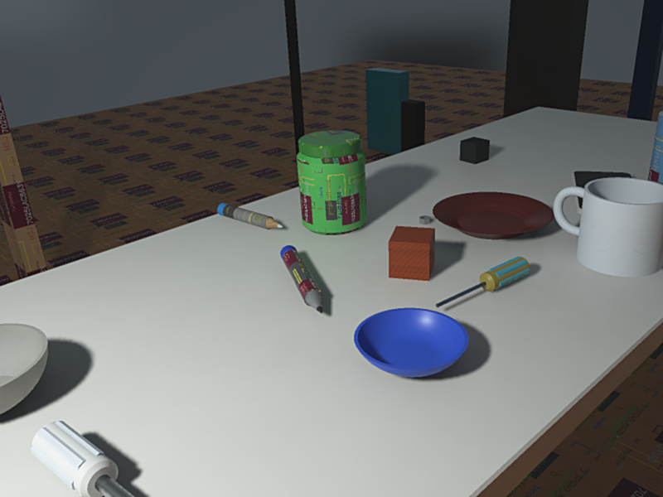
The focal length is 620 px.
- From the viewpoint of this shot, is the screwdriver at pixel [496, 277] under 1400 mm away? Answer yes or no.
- Yes.
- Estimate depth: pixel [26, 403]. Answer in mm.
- Around 479 mm.
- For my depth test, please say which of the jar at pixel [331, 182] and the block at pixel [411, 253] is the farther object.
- The jar.
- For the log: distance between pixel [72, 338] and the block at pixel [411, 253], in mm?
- Around 329 mm.
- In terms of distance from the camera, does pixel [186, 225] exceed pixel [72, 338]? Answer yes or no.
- Yes.
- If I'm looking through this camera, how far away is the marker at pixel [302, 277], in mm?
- Around 610 mm.
